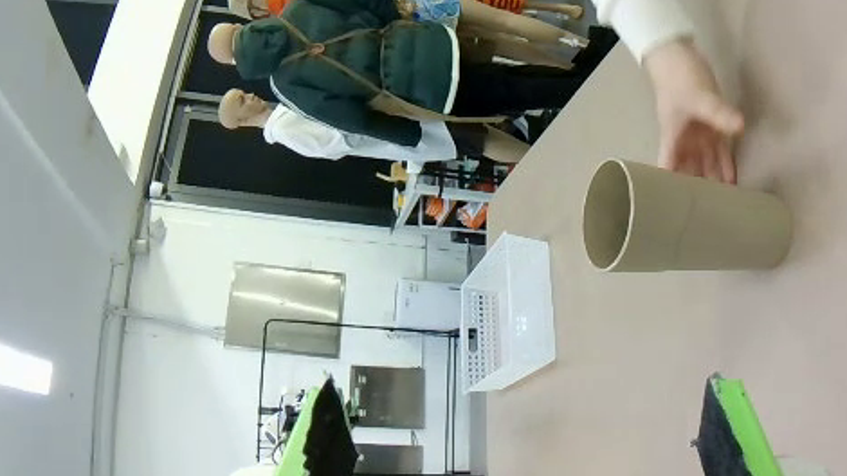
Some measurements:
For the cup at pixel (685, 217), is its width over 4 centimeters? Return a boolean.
true
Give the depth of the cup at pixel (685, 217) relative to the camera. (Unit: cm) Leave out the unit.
46.4
